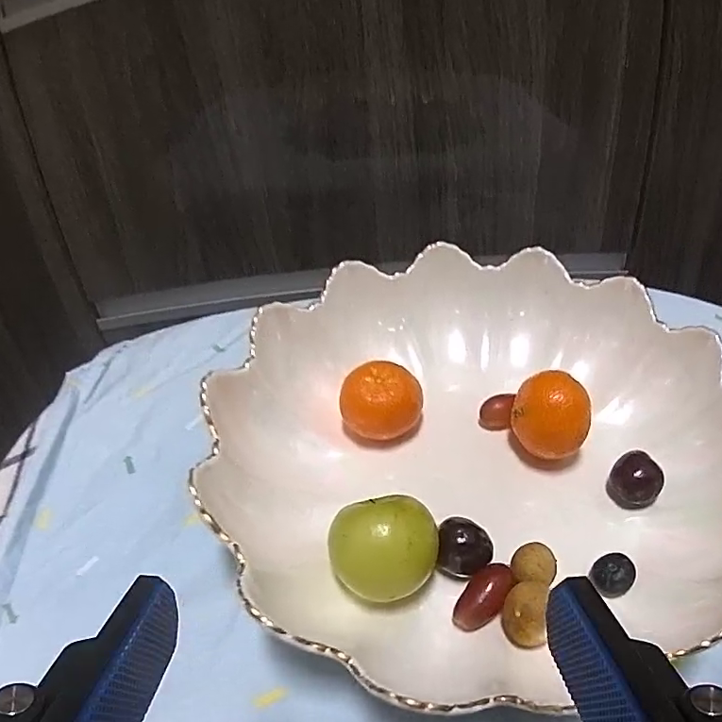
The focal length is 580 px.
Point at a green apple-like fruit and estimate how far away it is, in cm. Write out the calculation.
Location: (380, 541)
Edges: (328, 548), (437, 548)
Size in pixels = 437 - 328 = 109 px
Real size ≈ 4.6 cm
Depth = focal length × real size / size in pixels = 580 × 4.6 / 109 = 24.5 cm
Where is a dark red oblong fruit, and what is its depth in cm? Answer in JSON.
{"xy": [480, 600], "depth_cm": 24.0}
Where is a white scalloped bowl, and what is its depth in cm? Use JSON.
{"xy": [470, 328], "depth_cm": 35.2}
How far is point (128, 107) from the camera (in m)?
0.418
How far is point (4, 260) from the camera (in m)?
0.508
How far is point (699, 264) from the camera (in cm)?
56.4
